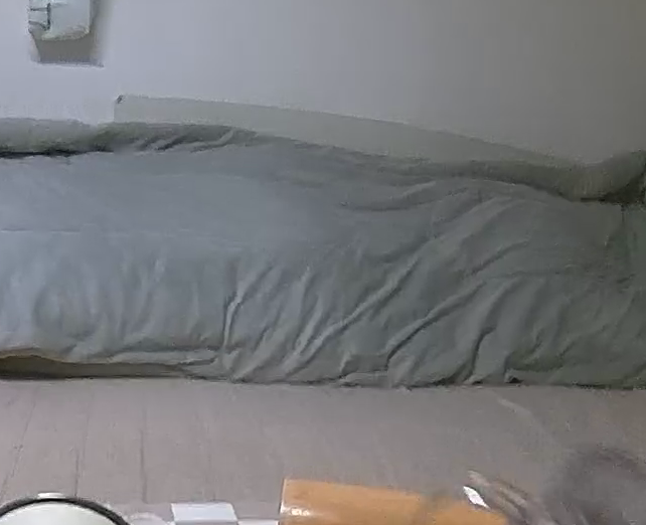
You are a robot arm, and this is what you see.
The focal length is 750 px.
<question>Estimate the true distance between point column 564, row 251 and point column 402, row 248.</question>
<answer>roughly 34.3 centimetres</answer>
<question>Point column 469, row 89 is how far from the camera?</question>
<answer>roughly 159.1 centimetres</answer>
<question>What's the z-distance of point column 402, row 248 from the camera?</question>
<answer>roughly 126.3 centimetres</answer>
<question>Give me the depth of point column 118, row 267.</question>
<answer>roughly 102.5 centimetres</answer>
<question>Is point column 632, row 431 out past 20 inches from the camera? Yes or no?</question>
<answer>yes</answer>
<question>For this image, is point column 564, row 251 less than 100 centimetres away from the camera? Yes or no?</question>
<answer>no</answer>
